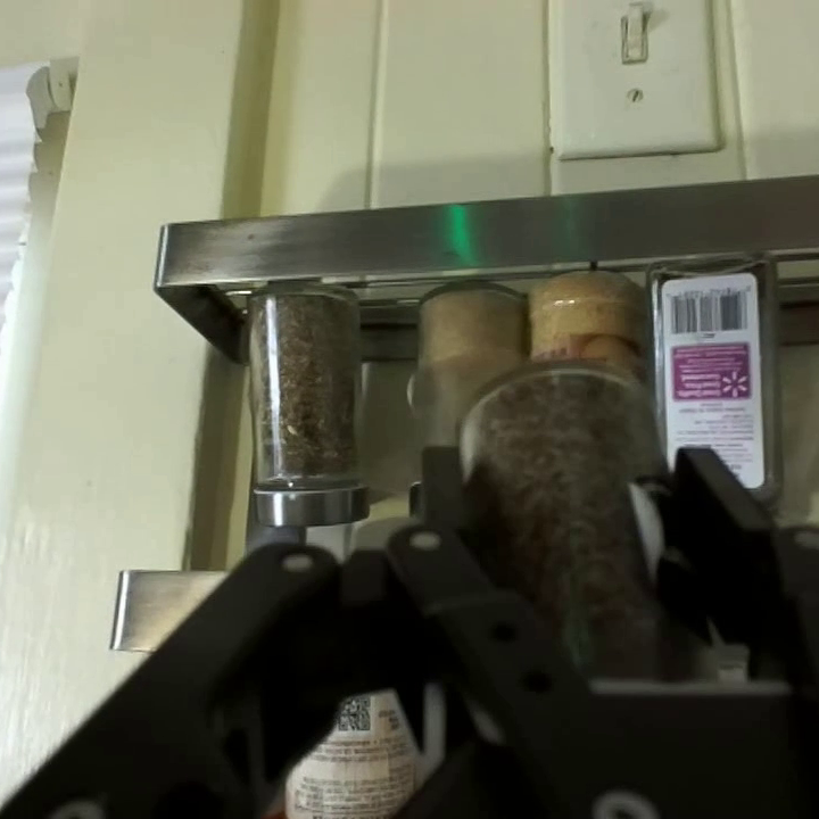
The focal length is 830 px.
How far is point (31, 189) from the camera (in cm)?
52.5
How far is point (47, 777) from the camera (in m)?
0.081
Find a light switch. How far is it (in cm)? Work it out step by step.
Position in the image: (630, 49)
Endpoints: (551, 79), (713, 79)
Apparent size = 713 - 551 = 162 px
Actual size ≈ 7.2 cm
Distance from the camera = focal length × actual size / apparent size = 830 × 7.2 / 162 = 36.9 cm
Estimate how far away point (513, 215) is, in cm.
27.8
